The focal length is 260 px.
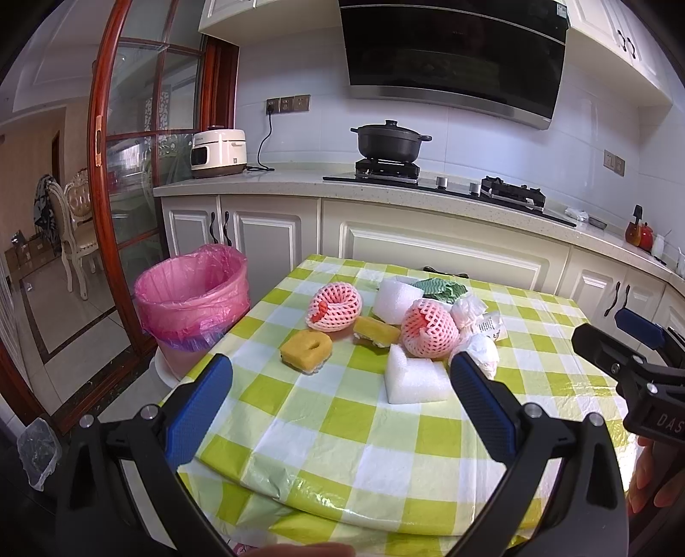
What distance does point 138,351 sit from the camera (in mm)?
1038

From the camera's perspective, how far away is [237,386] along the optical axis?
1.044 feet

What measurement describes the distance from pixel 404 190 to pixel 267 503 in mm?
657

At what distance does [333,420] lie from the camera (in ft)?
0.936

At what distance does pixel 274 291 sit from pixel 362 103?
1.006 m

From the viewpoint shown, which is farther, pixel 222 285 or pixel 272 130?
pixel 272 130

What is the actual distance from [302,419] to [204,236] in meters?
0.851

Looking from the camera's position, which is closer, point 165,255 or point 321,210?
point 321,210

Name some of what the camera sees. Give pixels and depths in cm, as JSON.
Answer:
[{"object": "desk", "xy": [342, 429], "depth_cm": 27.4}]

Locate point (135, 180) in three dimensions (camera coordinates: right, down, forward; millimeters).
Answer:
(-955, -470, 879)

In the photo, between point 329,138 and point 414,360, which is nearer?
point 414,360

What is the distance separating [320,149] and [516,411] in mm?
1333

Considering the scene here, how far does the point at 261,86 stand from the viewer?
3.624 feet

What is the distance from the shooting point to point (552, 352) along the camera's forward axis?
37.5 centimetres

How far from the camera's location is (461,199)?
57.4cm

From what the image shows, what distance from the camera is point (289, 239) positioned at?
0.797 metres

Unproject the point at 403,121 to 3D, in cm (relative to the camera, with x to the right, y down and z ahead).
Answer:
(27.9, -72.6, 101.8)

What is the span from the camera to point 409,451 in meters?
0.245
